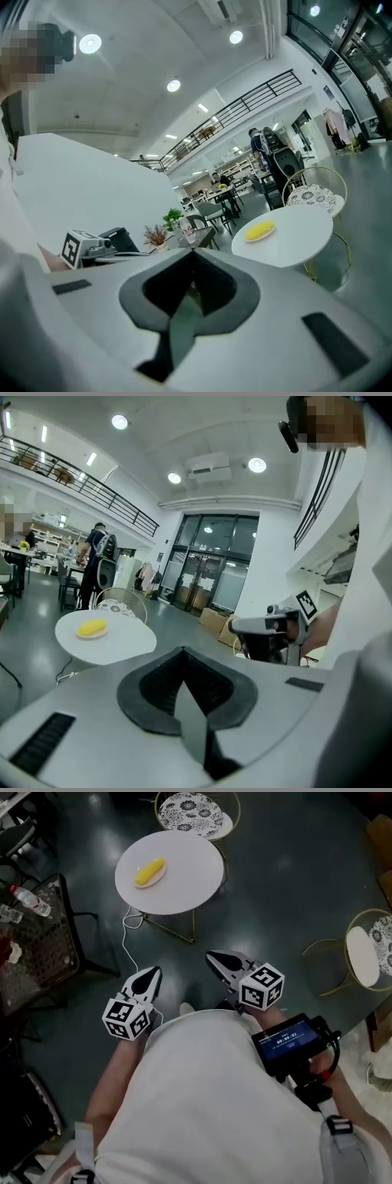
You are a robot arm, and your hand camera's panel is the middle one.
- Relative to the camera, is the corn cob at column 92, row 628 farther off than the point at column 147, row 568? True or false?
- False
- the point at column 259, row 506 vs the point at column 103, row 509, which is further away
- Probably the point at column 259, row 506.
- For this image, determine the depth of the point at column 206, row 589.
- Estimated at 4.46 meters.
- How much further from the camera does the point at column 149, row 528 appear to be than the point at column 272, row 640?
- It's 4.75 meters farther away.
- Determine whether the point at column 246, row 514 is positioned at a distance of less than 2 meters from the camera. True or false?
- False
